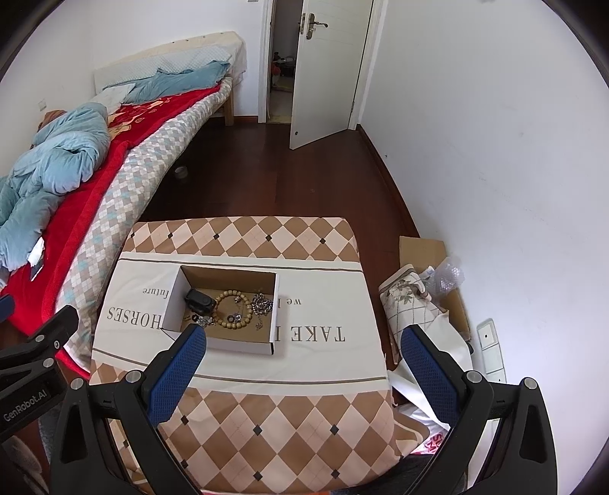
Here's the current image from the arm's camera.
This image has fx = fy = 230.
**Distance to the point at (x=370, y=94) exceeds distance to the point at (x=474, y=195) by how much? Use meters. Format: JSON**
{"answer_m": 0.93}

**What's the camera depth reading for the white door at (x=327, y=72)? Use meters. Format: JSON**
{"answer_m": 1.31}

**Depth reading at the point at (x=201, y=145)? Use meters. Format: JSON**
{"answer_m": 1.64}

